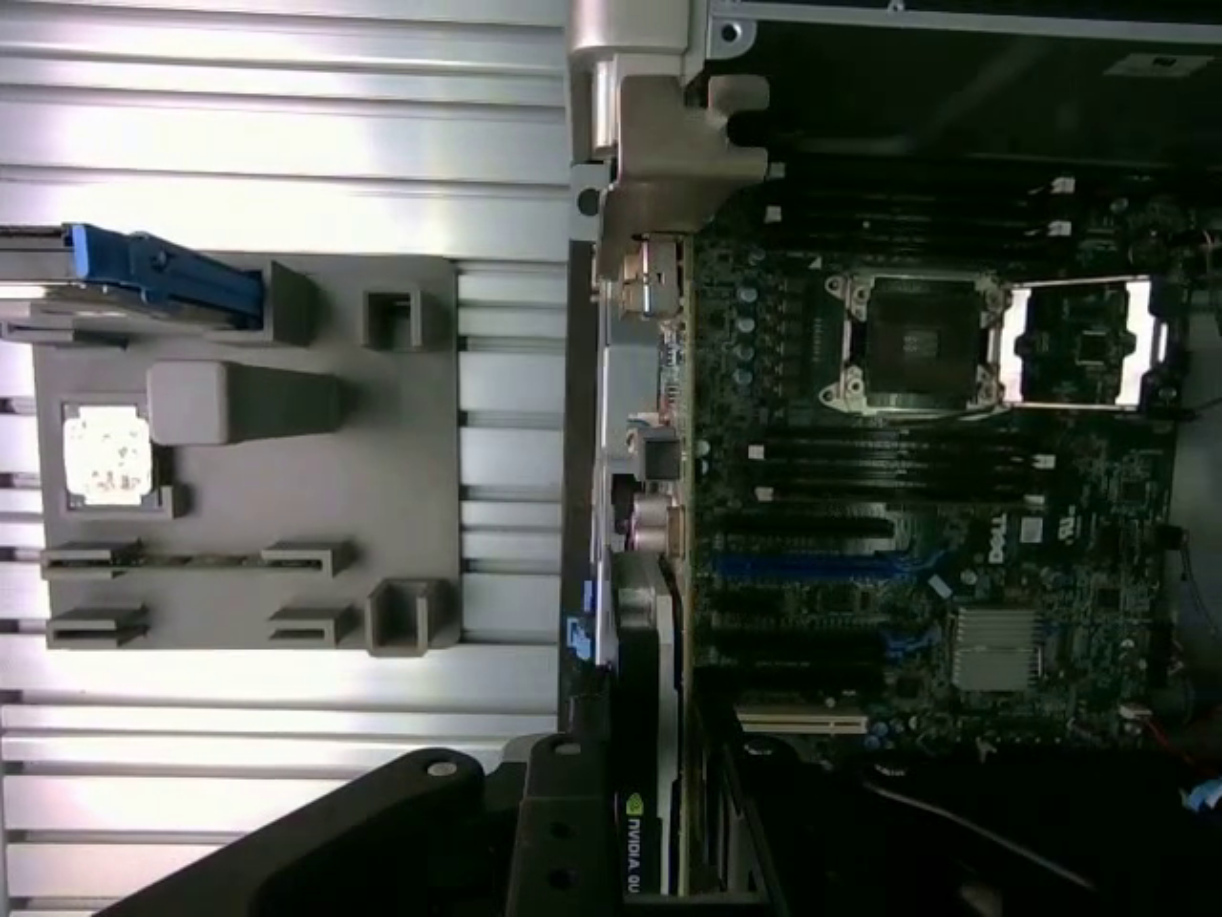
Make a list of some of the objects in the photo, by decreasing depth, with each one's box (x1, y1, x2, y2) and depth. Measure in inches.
silver heat sink: [953, 608, 1039, 692], 15.6 in
green computer motherboard: [664, 168, 1191, 753], 15.3 in
gray plastic holder: [365, 579, 460, 657], 15.2 in

